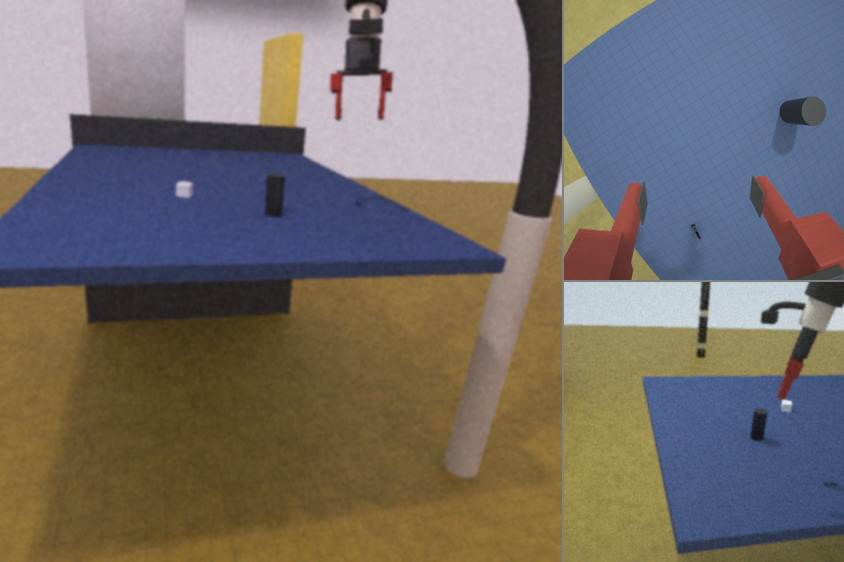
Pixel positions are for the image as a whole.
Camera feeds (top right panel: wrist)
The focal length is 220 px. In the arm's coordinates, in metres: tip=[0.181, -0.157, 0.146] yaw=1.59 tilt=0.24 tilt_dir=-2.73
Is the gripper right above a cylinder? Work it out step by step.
Cylinder: at (803, 111)
Going straight down, the gripper lands at: (700, 147)
Offset right in the picture ~ 0.129 m
Offset up in the picture ~ 0.050 m
Picture right, in the arm's axes = (cos(yaw), sin(yaw)) = (cos(1.59), sin(1.59)) = (-0.019, 1.000)
Picture up, in the arm's axes = (-sin(yaw), cos(yaw)) = (-1.000, -0.019)
Move = offset right * picture right + offset up * picture up = 0.129 * (-0.019, 1.000) + 0.050 * (-1.000, -0.019) = (-0.052, 0.128) m
New position = tip + move = (0.181, -0.157) + (-0.052, 0.128) = (0.129, -0.029) m
Length of the move = sqrt((-0.052)**2 + 0.128**2) = 0.138 m
Lined up (within 0.02 m)? 0.138 >= 0.02, so no
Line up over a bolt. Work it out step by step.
Bolt: at (695, 230)
Going straight down, the gripper lands at: (700, 147)
Offset right in the picture ~ -0.012 m
Offset up in the picture ~ -0.140 m
Picture right, in the arm's axes = (cos(yaw), sin(yaw)) = (cos(1.59), sin(1.59)) = (-0.019, 1.000)
Picture up, in the arm's axes = (-sin(yaw), cos(yaw)) = (-1.000, -0.019)
Move = offset right * picture right + offset up * picture up = -0.012 * (-0.019, 1.000) + (-0.140) * (-1.000, -0.019) = (0.140, -0.009) m
New position = tip + move = (0.181, -0.157) + (0.140, -0.009) = (0.321, -0.166) m
Length of the move = sqrt(0.140**2 + (-0.009)**2) = 0.140 m
Lined up before moving (within 0.02 m)? 0.140 >= 0.02, so no
